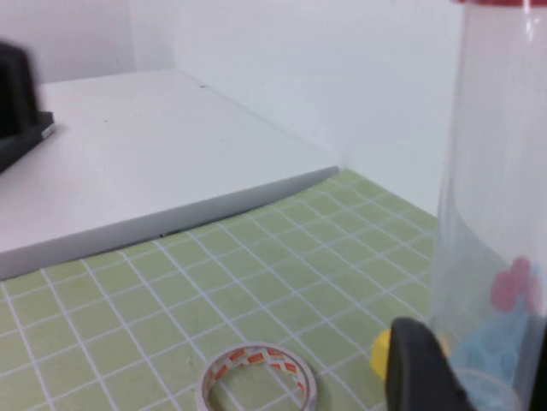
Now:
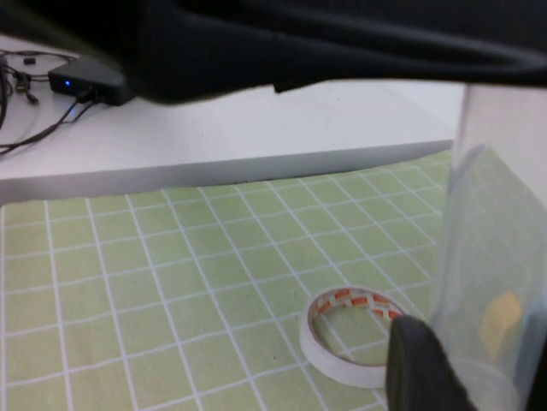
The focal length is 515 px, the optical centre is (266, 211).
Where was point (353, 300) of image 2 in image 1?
[249, 359]
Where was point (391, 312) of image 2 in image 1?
[286, 364]
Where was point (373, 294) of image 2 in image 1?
[268, 349]
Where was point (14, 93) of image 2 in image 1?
out of view
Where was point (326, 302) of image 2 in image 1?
[223, 366]
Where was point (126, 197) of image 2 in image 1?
[2, 285]
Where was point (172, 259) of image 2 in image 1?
[55, 350]
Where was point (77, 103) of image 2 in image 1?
out of view
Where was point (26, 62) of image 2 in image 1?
out of view
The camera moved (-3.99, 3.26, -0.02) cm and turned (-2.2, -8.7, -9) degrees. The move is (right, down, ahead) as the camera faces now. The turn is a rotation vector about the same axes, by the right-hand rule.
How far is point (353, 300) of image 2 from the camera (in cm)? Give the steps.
Match in image 1: (249, 359)
Lens distortion: small
With the camera's turn undone = (249, 359) rotated by (2.2, 8.7, 9) degrees = (306, 340)
Parallax in x = 306 - 353 = -47 px
Pixels from centre = 306 - 266 = 40 px
Depth = (focal length · move right - pixels from centre · move ahead) / parallax = (515 · (-3.99) - 40 · (-0.02)) / (-47) = (-2054.85 - (-0.8)) / (-47) = -2054.05 / (-47) = 43.7 cm
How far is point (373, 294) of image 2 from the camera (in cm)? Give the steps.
Match in image 1: (268, 349)
Lens distortion: small
With the camera's turn undone = (268, 349) rotated by (2.2, 8.7, 9) degrees = (326, 334)
Parallax in x = 326 - 373 = -47 px
Pixels from centre = 326 - 266 = 60 px
Depth = (focal length · move right - pixels from centre · move ahead) / parallax = (515 · (-3.99) - 60 · (-0.02)) / (-47) = (-2054.85 - (-1.2)) / (-47) = -2053.65 / (-47) = 43.7 cm
